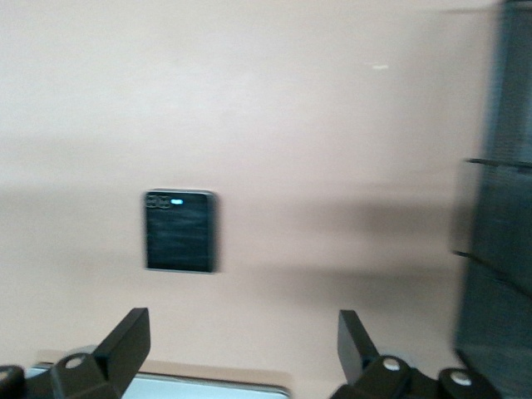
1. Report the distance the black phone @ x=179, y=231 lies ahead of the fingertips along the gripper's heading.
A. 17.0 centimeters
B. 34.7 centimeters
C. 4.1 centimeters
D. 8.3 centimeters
A
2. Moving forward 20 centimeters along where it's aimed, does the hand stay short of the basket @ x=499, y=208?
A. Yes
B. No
B
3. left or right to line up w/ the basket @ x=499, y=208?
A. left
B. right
B
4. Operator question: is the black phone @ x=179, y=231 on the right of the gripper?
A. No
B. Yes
A
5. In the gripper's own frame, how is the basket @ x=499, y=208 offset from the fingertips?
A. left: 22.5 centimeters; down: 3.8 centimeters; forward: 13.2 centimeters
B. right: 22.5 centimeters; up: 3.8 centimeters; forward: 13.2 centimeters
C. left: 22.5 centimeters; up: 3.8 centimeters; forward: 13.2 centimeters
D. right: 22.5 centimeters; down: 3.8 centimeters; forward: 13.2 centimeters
B
